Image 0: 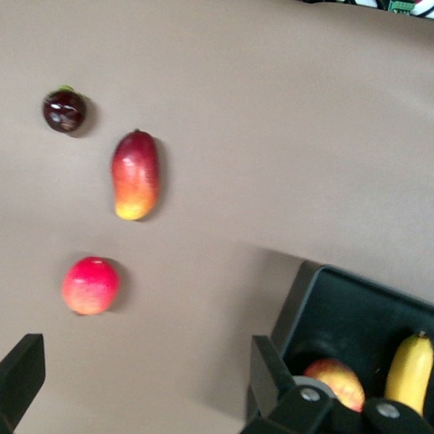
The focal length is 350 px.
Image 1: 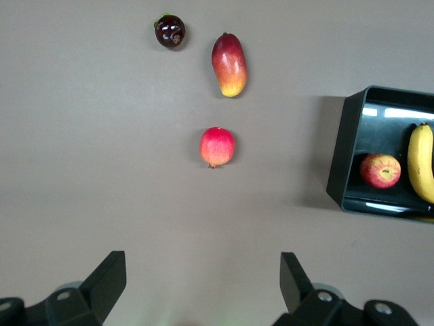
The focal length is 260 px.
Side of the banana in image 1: right.
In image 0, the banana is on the right.
